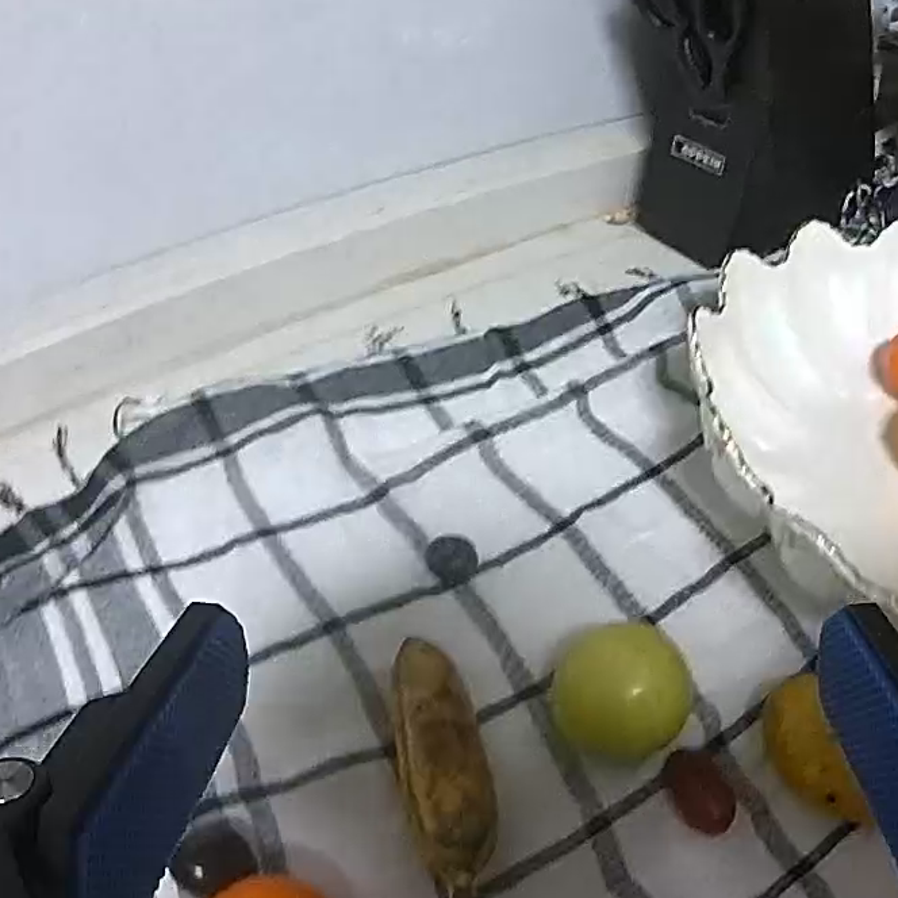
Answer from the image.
1. To switch this shot from landscape to portrait, suppose you rotate it a quarter turn to the left, counterclockwise. Would the browned banana then sit below or above the green apple?
below
2. Which way should the wrist shift in the image, left or right, to go from hovering above the yellow mango to hovering above the dark plum?
left
3. Scanning the photo from the right edge inward, does the red grape @ (x=701, y=790) show up later than the dark plum?
no
4. Splitting the photo down the middle, which half would be wrong to throw away if the green apple is needed, left or right?
right
5. Does nudging the yellow mango on its left side, as the camera sees it, move it closer or farther, relative to the browned banana?
farther
6. If you slide a sheet of paper up over the printed photo from its bottom edge, which of the dark plum or the black knife block @ (x=752, y=80) gets hidden first?
the dark plum
